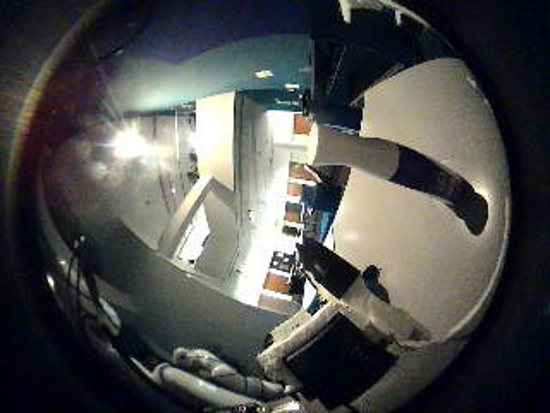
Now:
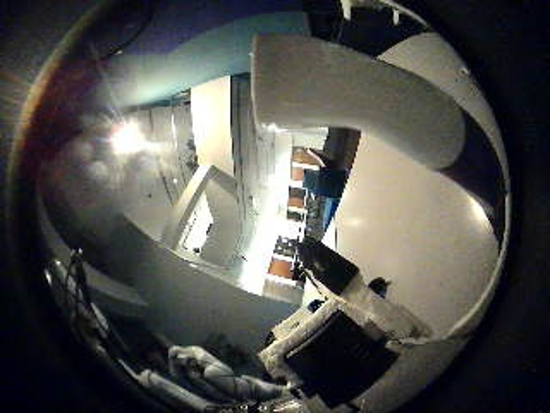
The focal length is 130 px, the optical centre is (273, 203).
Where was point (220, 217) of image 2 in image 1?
[218, 230]
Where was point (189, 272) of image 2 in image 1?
[185, 282]
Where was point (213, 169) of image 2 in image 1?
[213, 181]
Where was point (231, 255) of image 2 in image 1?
[226, 268]
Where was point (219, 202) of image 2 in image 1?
[217, 214]
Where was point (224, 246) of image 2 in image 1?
[220, 259]
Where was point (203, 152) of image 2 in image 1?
[204, 163]
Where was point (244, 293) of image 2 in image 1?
[240, 305]
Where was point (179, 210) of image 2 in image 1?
[177, 220]
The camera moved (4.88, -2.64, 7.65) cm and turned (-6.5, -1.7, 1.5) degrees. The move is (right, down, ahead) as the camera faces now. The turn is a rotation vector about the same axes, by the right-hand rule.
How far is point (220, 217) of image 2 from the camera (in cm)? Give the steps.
Same point in image 1: (218, 230)
Lens distortion: small
Corrected for the turn = (218, 230) rotated by (6.5, 1.7, -1.5) degrees = (224, 216)
Parallax in x = 224 - 220 = 4 px, too small to triangulate
Estimated depth ≈ 439.2 cm
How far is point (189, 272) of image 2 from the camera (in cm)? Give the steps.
Same point in image 1: (185, 282)
Lens distortion: too large to triangulate
Estimated depth ≈ 217.3 cm
